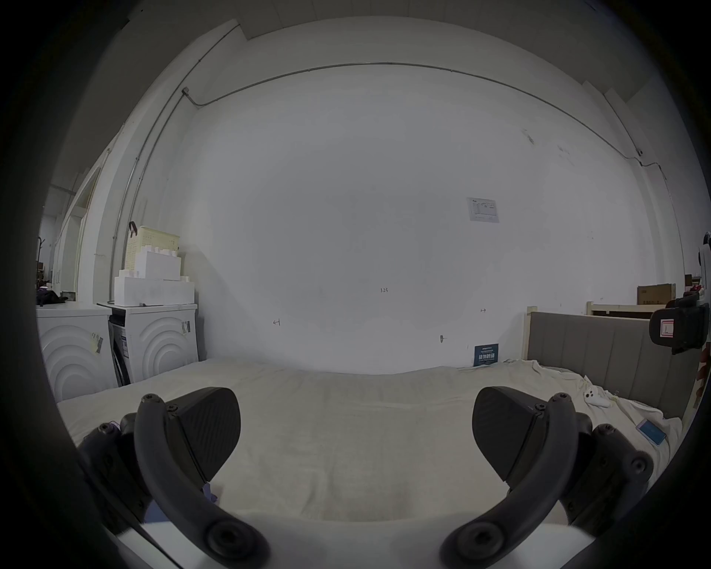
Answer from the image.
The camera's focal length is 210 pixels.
Input: How far from the surface at (225, 310) is the surface at (232, 409)?
Output: ~144.6 centimeters
Input: how far apart the surface at (337, 334) and the surface at (481, 124)
Output: ~194.2 centimeters
Input: What distance separates the surface at (416, 212) from the camera?
Output: ~117.4 centimeters
Input: How much more distant from the viewpoint is the surface at (225, 310) than the surface at (175, 286)?
Output: ~23.9 centimeters
Input: From where this photo was taken, how far away is the surface at (481, 124)?
Output: ~116.5 centimeters
Input: Distance of the surface at (337, 334) from camera < 200 centimeters? (Y/N)
Output: Y
Input: Along the viewing direction, how far away is the surface at (232, 409)?
Output: ~7.2 centimeters
Input: Based on this photo, what's the distance between the surface at (416, 212) and the surface at (427, 227)?
Output: ~11.3 centimeters
